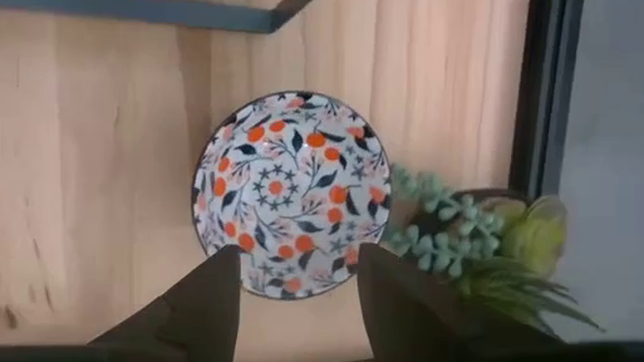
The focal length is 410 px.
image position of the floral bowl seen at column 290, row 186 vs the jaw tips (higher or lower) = higher
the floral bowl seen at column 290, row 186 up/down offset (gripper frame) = 3.8 centimeters down
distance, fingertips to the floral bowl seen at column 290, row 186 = 17.1 centimeters
